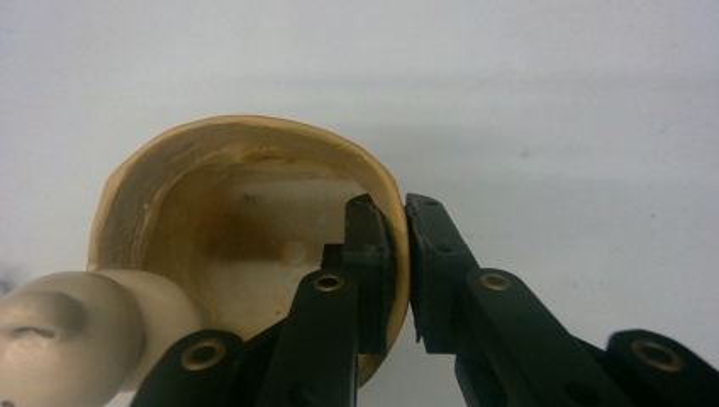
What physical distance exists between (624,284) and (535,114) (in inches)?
3.57

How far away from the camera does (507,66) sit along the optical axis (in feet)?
0.646

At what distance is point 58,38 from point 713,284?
39.1cm

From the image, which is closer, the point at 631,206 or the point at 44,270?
the point at 631,206

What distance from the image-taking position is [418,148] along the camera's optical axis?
0.193 metres

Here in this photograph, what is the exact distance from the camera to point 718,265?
0.163 m

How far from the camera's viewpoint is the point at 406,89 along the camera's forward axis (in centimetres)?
20.1

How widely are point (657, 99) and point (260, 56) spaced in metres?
0.214

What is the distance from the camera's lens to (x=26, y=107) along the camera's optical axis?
23.1 cm

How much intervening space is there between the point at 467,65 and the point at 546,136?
5.7cm

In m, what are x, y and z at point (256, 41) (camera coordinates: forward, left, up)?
(0.221, 0.061, 0.097)

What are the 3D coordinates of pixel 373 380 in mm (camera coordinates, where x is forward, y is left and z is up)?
(168, -7, -81)

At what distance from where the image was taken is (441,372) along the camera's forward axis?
0.545 feet

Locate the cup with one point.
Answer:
(229, 211)

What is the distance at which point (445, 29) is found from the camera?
0.207 m

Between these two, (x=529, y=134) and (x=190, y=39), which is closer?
(x=529, y=134)

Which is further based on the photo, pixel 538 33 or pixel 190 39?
pixel 190 39

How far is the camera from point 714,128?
0.581ft
